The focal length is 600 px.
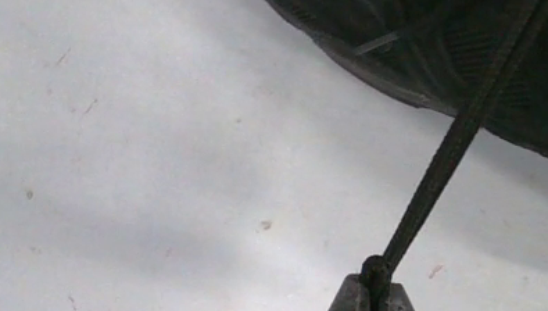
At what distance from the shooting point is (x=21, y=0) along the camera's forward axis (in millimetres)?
330

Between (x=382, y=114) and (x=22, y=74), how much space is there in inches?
7.49

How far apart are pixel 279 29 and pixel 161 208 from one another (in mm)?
99

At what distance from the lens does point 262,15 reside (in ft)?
0.87

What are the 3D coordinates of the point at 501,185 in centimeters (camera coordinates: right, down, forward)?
(8.6, 1.1, 21.6)

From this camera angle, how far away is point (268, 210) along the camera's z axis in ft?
0.87

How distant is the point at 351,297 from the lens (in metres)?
0.12

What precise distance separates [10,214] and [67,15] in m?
0.11

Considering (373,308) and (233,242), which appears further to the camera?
(233,242)

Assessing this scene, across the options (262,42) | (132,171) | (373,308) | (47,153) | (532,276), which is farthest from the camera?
(47,153)

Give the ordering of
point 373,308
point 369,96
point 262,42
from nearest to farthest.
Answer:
point 373,308
point 369,96
point 262,42

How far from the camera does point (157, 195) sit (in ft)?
0.96

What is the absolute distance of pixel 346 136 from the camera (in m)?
0.25

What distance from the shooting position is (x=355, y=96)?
0.24 m

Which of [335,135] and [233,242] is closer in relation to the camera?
[335,135]

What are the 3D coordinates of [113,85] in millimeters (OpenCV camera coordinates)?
(-73, -32, 304)

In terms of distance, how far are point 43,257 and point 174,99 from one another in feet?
0.37

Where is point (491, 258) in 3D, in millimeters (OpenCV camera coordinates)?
(84, 39, 217)

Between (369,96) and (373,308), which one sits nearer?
(373,308)

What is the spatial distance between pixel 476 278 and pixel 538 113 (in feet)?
0.34

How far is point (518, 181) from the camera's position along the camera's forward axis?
0.700 feet

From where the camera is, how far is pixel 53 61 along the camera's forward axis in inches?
12.63

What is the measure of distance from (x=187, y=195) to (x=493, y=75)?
0.18 m
